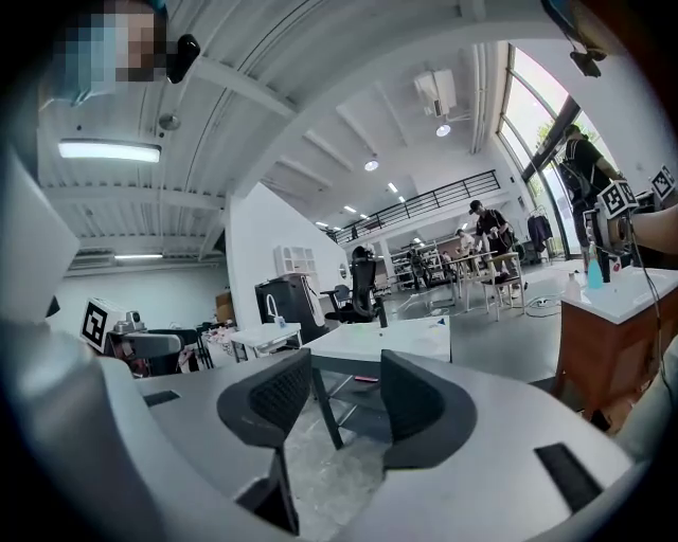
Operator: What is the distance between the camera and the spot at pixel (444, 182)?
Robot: 520 cm.
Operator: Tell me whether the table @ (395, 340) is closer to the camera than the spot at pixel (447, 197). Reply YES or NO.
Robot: YES.
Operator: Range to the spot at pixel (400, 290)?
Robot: 638 cm.
